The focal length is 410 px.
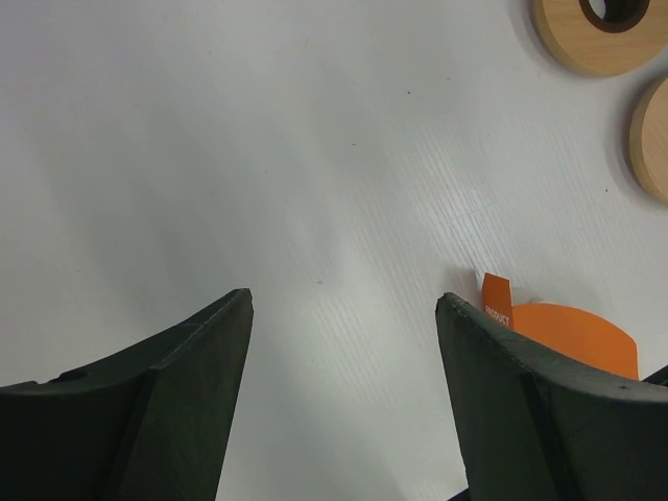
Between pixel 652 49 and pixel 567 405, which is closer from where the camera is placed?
pixel 567 405

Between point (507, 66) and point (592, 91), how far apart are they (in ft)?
0.257

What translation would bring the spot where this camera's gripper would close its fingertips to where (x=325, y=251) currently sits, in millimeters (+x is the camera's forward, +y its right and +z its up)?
(162, -12, 19)

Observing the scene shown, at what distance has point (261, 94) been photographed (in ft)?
0.973

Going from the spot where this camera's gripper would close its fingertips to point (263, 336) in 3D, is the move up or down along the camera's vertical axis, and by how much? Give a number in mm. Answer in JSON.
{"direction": "down", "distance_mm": 46}

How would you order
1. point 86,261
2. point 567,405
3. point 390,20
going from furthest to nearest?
point 390,20, point 86,261, point 567,405

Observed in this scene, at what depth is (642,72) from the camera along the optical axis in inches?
13.44

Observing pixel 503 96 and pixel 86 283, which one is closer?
pixel 86 283

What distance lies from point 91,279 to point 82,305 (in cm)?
2.0

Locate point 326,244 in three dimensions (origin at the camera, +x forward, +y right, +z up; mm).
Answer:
(311, -10, 5)

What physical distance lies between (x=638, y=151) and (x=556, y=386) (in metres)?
0.345

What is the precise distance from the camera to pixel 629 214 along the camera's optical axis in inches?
13.75

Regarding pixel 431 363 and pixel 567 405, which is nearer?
pixel 567 405

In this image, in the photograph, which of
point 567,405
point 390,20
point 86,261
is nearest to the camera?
point 567,405

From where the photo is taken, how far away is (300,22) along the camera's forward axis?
297mm

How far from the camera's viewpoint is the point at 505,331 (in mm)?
105

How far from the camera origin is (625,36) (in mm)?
311

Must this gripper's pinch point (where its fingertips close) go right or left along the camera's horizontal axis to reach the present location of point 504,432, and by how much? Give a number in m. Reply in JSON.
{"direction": "right", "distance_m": 0.034}

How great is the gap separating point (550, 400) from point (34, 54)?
1.159ft

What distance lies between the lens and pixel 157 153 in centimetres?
28.8

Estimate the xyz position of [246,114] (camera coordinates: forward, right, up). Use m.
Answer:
(0.296, -0.067, 0.100)

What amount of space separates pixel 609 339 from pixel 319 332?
0.210 m

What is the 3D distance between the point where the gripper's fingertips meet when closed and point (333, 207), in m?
0.170

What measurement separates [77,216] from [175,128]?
0.092 m

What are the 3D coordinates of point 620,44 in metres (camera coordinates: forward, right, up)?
(0.311, 0.217, 0.159)

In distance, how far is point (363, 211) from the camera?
1.030 ft

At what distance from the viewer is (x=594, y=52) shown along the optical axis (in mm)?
308
